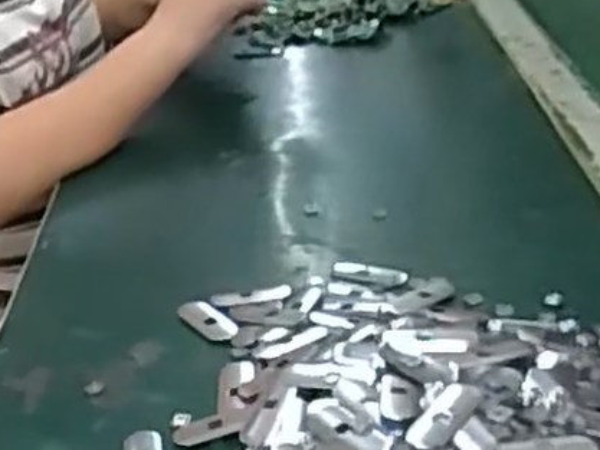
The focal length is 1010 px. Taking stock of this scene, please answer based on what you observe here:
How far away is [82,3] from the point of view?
3.212 feet

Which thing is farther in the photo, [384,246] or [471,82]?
[471,82]

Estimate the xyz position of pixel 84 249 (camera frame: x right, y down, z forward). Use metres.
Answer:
(-0.154, 0.017, 0.712)

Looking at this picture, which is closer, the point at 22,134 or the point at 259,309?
the point at 259,309

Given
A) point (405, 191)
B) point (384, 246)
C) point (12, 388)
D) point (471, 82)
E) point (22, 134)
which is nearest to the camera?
point (12, 388)

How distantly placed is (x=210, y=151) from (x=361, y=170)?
14.1 cm

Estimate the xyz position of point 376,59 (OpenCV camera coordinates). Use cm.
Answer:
(7.3, -16.1, 102.8)

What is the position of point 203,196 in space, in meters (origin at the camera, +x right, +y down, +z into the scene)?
(-0.074, -0.021, 0.772)

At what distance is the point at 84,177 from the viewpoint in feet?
2.726

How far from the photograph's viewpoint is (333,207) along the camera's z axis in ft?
2.374

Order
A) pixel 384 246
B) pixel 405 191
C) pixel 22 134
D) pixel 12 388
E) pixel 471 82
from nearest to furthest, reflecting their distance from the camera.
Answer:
pixel 12 388
pixel 384 246
pixel 405 191
pixel 22 134
pixel 471 82

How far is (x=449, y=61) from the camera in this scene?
38.94 inches

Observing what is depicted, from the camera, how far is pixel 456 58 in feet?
3.241

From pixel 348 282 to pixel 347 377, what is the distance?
0.401ft

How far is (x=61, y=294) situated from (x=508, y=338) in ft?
0.948

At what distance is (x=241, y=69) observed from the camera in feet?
3.379

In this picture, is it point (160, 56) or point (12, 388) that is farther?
point (160, 56)

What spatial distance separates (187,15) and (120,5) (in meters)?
0.170

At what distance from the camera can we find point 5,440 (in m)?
0.526

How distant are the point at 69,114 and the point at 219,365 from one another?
38.4 cm

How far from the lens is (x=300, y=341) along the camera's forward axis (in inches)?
22.34

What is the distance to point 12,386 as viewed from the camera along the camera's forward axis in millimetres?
565

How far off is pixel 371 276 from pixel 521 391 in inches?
6.53
